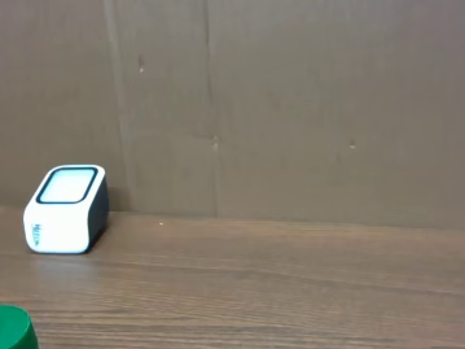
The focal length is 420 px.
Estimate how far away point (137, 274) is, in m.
0.507
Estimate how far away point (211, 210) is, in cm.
65.7
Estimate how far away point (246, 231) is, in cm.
60.0
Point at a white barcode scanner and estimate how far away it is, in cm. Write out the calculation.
Location: (68, 209)
Edges: (25, 209), (108, 209)
Size in the image = 108 - 25 = 83 px
Real size ≈ 11.1 cm
Depth = focal length × real size / size in the image = 420 × 11.1 / 83 = 56.2 cm
